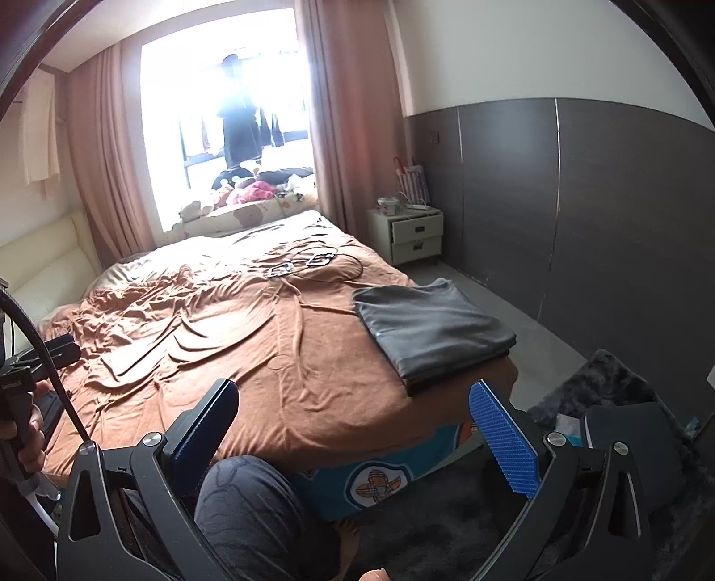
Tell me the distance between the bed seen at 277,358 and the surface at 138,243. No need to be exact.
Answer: 147 centimetres.
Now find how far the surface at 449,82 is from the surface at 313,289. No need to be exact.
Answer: 129 centimetres.
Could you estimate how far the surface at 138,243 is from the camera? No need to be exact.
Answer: 137 centimetres.
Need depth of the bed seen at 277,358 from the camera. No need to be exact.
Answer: 59 centimetres.
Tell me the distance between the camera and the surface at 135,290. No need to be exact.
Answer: 94 centimetres.
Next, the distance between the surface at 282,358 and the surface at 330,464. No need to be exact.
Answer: 25 centimetres.
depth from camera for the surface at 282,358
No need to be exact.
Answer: 59 centimetres.
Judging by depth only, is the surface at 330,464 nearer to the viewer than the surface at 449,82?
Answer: Yes.
